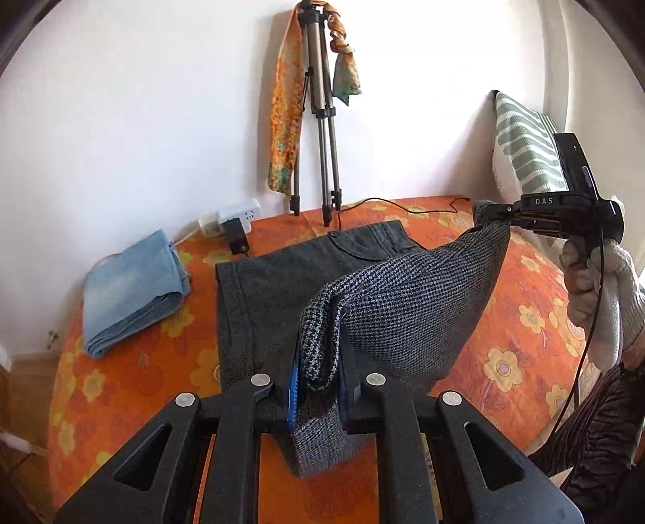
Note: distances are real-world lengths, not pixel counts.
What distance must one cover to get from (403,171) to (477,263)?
1.837 feet

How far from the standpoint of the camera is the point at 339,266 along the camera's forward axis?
0.41m

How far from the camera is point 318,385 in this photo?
94 mm

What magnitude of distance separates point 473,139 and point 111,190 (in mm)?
1024

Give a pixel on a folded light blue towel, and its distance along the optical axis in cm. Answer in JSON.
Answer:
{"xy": [129, 290], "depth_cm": 34.9}

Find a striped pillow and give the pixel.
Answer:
(524, 144)

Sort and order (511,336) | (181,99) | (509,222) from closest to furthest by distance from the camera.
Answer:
(509,222)
(511,336)
(181,99)

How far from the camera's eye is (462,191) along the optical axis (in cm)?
73.1

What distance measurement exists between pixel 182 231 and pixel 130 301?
0.815 feet

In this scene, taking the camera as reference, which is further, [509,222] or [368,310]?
[509,222]

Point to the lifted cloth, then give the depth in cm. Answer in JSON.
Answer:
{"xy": [411, 306], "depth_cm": 12.0}

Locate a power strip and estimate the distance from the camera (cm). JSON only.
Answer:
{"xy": [232, 217], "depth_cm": 48.1}

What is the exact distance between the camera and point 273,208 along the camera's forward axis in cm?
58.2

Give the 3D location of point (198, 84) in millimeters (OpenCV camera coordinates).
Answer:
(-235, -362, 346)

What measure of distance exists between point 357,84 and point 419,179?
1.213 feet

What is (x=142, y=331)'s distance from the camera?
1.080ft

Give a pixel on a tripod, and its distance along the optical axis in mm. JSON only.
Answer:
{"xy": [320, 133], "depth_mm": 424}

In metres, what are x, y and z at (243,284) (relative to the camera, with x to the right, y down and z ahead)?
(-0.116, 0.026, 0.377)

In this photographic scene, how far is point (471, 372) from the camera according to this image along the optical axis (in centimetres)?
26.3

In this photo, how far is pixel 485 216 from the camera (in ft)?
0.77

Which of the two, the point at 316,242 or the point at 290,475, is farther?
the point at 316,242

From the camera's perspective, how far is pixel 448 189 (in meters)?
0.71
